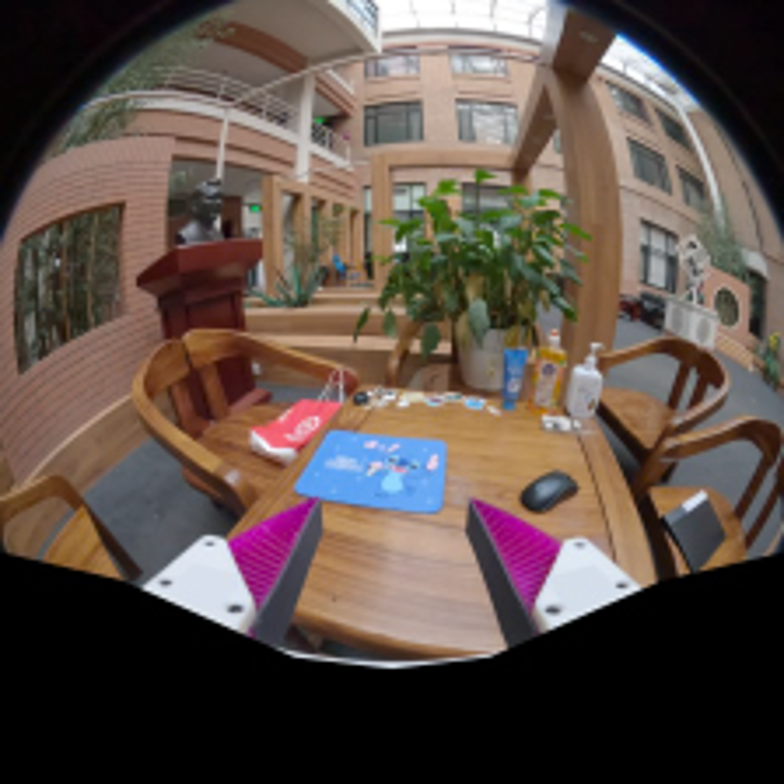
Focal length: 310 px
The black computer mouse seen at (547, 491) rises 35 millimetres from the table.
